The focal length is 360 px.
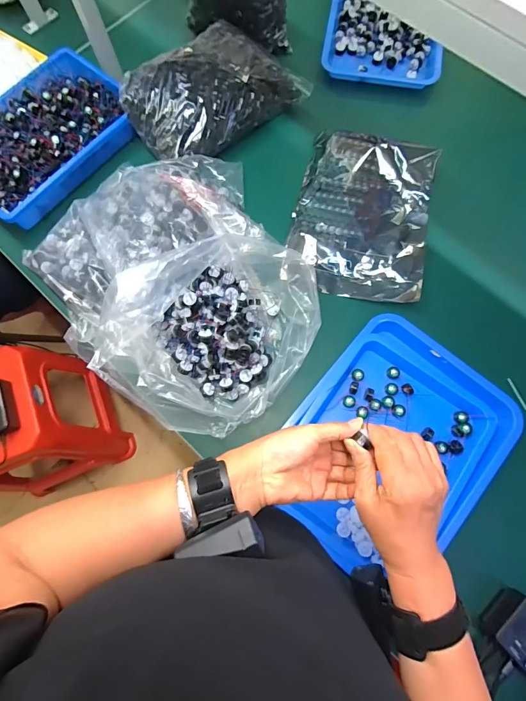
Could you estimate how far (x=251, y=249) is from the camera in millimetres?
614

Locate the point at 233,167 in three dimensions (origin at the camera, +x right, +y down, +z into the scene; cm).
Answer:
(-6.2, -38.5, 75.0)

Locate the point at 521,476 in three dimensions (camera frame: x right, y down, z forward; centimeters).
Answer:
(49.6, 24.2, 68.5)

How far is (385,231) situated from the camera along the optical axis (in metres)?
0.686

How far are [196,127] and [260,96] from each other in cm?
15.5

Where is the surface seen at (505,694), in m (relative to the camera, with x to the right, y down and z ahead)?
(0.361, 0.512, 0.532)

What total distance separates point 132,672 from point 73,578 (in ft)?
0.399

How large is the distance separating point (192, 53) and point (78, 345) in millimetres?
626

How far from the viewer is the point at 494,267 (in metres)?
0.832

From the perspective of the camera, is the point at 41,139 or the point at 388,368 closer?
the point at 388,368

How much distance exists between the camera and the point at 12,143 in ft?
2.416

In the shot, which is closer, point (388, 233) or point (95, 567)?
point (95, 567)

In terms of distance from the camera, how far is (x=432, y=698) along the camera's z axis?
28.5cm

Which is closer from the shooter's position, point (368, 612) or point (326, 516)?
point (368, 612)

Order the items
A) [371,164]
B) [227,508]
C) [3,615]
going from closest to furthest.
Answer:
[3,615]
[227,508]
[371,164]

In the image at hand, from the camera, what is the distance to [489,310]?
2.436 ft

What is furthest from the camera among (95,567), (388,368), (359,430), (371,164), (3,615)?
(371,164)

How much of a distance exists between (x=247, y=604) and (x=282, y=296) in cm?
51.3

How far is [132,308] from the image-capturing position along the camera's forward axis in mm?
509

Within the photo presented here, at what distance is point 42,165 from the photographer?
0.735 m

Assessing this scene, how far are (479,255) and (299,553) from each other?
0.804 meters

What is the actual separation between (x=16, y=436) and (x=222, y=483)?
81.3cm

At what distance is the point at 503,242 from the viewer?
2.650 feet
